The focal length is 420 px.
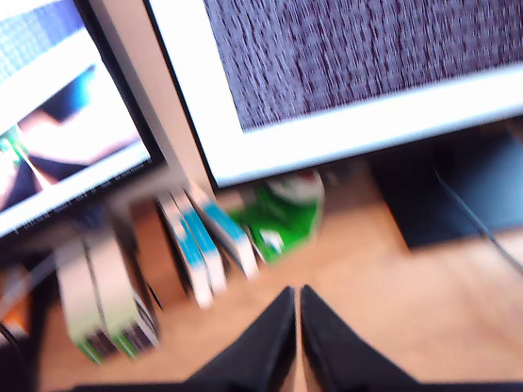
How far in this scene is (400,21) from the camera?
0.35 meters

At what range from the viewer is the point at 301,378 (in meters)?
0.37

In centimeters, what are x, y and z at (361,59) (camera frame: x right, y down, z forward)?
(8.5, -11.5, 36.1)

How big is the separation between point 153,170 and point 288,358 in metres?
0.39

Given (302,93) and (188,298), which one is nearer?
(302,93)

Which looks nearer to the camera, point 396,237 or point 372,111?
point 372,111

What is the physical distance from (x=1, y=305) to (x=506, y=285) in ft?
1.69

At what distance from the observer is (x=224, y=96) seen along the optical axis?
374 mm

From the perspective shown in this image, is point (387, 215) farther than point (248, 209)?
No

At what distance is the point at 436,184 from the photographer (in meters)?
0.51

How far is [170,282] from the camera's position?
0.45 m

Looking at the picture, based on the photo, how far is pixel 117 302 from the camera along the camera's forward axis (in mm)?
425

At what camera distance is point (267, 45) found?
1.155 feet

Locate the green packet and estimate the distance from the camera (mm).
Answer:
(281, 221), 524 mm

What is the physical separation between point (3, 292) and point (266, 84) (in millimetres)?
374

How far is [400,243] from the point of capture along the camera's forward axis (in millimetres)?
457

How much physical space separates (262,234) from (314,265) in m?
0.07

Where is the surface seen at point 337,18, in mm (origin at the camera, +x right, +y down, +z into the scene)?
(61, -142, 343)

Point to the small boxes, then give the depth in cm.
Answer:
[200, 248], 45.6 cm
